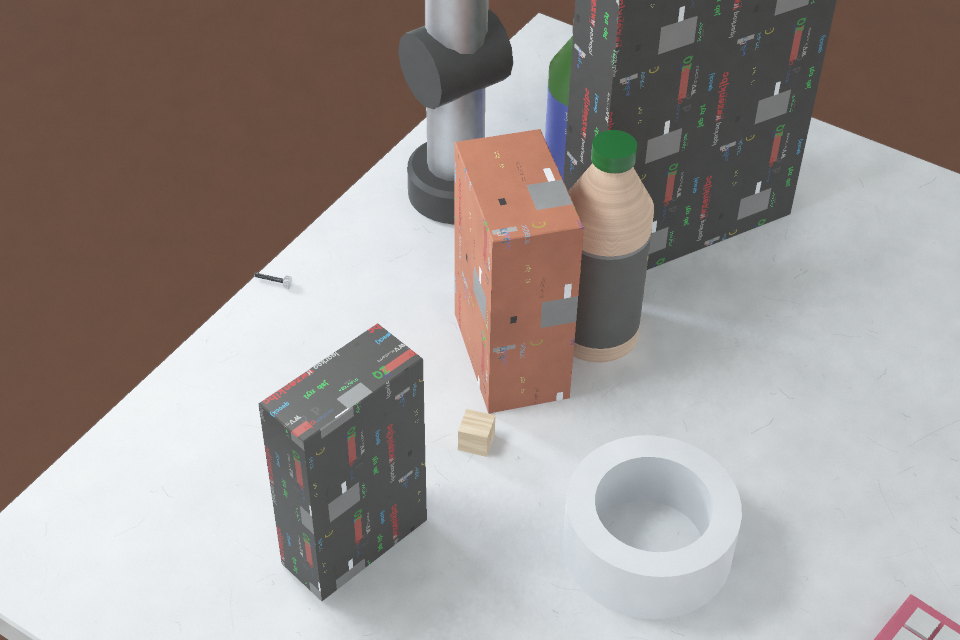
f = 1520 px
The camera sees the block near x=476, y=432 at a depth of 104.8 centimeters.
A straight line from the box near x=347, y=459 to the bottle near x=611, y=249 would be 25.3 centimeters long.
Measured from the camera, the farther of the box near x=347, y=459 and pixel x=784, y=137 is pixel x=784, y=137.
